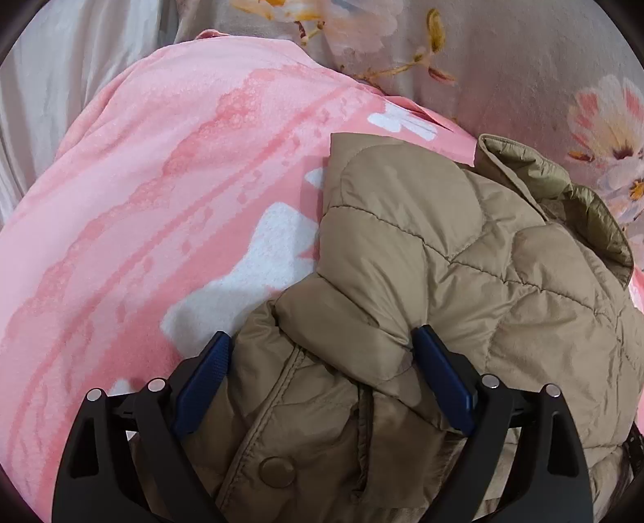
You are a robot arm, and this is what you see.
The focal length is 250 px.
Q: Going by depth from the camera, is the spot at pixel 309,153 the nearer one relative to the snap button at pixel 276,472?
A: no
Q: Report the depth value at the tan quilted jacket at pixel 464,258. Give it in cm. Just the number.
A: 11.3
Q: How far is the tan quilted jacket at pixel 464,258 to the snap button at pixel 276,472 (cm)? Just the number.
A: 12.6
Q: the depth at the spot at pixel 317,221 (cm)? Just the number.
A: 17.2
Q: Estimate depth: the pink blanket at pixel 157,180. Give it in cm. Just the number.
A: 18.2
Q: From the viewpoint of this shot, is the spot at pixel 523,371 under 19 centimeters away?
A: yes
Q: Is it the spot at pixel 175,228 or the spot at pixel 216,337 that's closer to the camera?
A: spot at pixel 216,337
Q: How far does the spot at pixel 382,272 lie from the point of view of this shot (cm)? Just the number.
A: 10.5
